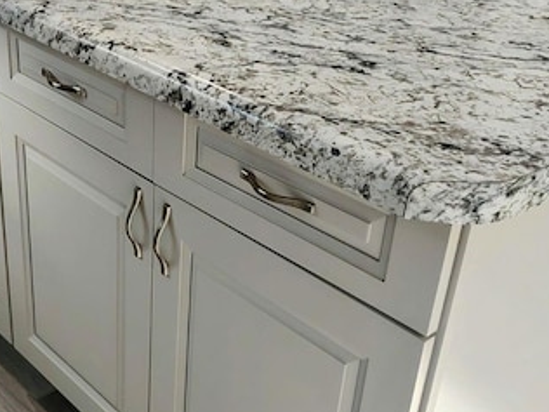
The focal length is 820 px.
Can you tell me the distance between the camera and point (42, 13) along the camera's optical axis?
125cm

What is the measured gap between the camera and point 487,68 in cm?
117

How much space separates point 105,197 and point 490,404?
67cm

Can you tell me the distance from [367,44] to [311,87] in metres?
0.22

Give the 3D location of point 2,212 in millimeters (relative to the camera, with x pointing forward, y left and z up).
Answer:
(1656, 567, -14)

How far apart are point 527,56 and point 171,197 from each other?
0.55 m

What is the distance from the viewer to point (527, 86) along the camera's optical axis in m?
1.11

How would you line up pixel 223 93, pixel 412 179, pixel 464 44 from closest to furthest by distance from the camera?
pixel 412 179 < pixel 223 93 < pixel 464 44

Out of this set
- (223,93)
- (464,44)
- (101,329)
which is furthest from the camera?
(101,329)

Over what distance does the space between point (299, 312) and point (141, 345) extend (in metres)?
0.42

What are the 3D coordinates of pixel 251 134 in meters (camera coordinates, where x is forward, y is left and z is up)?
(0.97, 0.03, 0.08)

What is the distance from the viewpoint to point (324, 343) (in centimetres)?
107

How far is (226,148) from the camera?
1.08 meters

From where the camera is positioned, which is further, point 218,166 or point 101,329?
point 101,329

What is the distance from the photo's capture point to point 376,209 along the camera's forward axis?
36.7 inches

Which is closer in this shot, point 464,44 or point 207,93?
point 207,93

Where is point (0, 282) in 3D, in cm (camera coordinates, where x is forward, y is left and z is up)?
(176, 61, -17)

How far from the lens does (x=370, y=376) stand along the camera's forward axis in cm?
102

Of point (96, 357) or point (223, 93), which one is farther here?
point (96, 357)

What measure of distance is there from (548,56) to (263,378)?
618 millimetres

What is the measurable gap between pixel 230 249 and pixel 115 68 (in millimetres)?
299

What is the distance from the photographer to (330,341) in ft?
3.46

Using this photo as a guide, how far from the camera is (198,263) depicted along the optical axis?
1.21 metres
